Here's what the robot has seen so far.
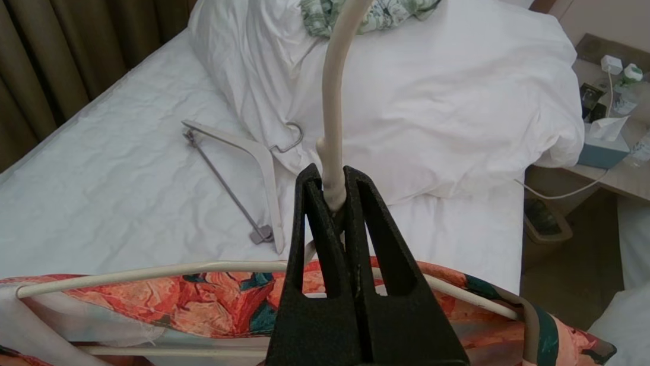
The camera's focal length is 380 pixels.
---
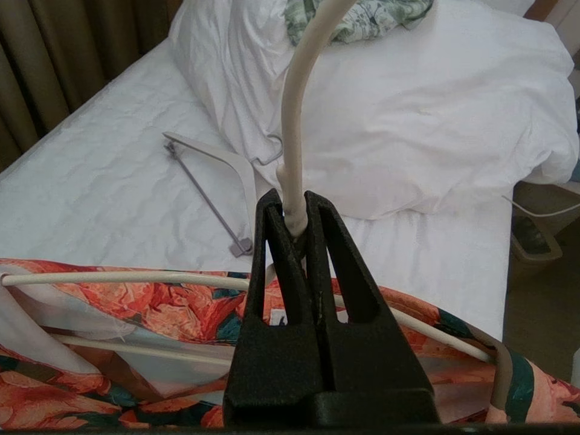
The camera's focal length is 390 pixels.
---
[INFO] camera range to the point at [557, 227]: 1.45 meters
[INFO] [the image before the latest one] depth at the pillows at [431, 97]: 0.88 meters
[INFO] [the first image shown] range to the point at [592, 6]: 1.37 meters
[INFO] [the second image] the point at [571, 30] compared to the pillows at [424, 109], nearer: The pillows at [424, 109]
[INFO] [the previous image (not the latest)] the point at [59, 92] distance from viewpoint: 1.49 meters
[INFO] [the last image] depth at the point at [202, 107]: 1.12 meters
